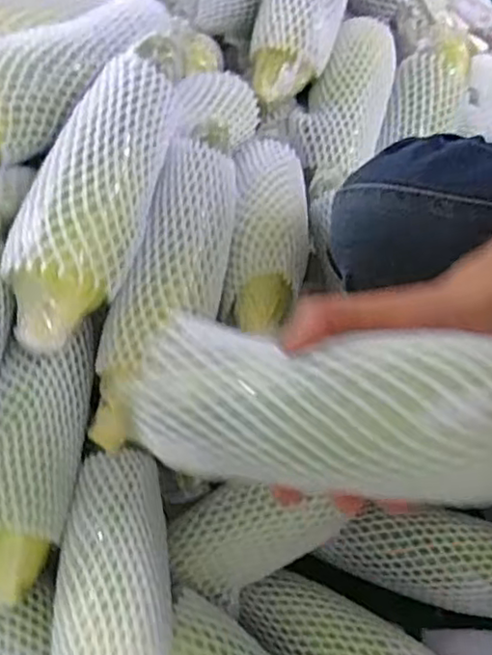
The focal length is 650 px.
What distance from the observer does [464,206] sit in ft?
1.39

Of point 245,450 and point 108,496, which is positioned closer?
point 245,450

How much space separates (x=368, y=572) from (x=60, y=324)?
0.31m

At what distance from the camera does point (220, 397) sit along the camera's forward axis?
30.5 centimetres

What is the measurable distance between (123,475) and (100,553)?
6.5 cm

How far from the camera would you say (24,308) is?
0.43m

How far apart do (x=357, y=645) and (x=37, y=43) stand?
480 millimetres

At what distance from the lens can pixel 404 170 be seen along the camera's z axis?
444 millimetres

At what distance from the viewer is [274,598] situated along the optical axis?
18.32 inches

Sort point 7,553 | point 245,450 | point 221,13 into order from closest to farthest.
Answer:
point 245,450, point 7,553, point 221,13

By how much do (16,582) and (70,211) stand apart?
24.1 cm

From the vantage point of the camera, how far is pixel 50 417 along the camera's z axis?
0.43 m

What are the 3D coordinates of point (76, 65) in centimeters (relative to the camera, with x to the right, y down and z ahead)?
(-12.2, -18.4, 51.0)

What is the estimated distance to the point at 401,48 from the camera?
2.417 feet

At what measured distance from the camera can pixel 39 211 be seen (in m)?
0.44

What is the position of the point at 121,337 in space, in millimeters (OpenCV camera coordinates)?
(-84, 10, 445)

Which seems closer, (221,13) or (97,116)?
(97,116)

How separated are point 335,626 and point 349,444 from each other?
0.777 ft

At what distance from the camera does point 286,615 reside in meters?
0.46

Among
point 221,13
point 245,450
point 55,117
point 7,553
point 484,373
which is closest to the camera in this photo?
point 484,373

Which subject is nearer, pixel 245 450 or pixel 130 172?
pixel 245 450

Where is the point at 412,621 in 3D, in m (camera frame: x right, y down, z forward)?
(0.142, 0.253, 0.523)

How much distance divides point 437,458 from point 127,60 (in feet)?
1.18
